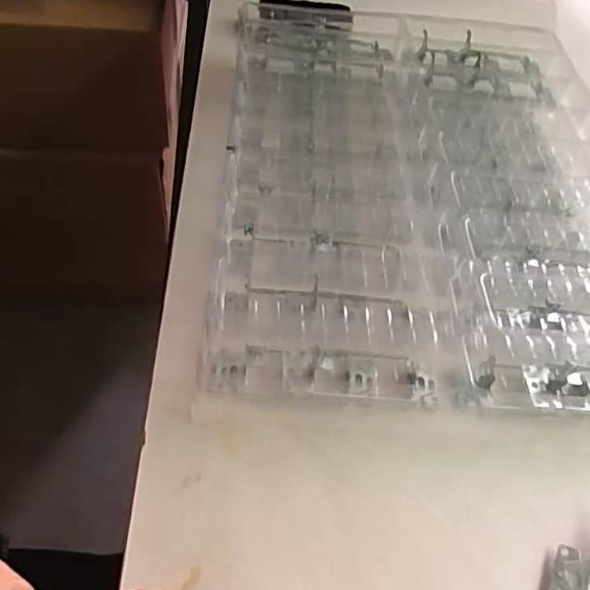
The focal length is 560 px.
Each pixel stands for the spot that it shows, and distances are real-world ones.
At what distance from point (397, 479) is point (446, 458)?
36 millimetres

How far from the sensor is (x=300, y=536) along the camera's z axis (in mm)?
311

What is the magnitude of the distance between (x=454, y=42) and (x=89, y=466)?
118.0 cm

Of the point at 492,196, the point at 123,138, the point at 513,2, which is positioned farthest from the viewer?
the point at 123,138

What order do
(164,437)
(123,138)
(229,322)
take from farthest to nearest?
(123,138) → (229,322) → (164,437)

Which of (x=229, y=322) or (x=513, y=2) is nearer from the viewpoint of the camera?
(x=229, y=322)

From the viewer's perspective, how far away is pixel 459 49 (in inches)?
22.36

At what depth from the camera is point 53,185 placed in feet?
3.344

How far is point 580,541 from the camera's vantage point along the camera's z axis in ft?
1.067

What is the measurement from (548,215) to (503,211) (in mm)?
37

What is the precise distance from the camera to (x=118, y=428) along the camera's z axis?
131.1cm

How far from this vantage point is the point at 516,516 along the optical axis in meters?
0.331

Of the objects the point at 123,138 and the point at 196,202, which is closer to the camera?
the point at 196,202

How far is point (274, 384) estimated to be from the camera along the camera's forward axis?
0.366 metres

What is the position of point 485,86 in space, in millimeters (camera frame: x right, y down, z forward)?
(184, -202, 534)

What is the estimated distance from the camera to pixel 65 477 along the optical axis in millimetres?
1307

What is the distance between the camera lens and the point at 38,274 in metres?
1.203

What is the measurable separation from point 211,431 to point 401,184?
0.889 ft

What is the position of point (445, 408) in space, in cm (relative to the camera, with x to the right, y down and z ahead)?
(9.9, 7.4, 36.8)

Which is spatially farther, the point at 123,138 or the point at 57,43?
the point at 123,138

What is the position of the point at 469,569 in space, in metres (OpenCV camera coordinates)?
(0.096, 0.151, 0.311)

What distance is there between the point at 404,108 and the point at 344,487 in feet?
1.163

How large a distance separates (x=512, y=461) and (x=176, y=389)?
0.719ft
